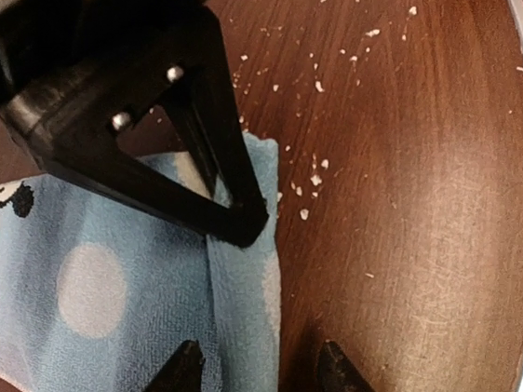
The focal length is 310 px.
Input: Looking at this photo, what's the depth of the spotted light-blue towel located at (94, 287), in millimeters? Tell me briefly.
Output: Around 124 millimeters.
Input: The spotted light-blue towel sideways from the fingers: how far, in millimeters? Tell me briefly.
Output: 73 millimeters to the left.
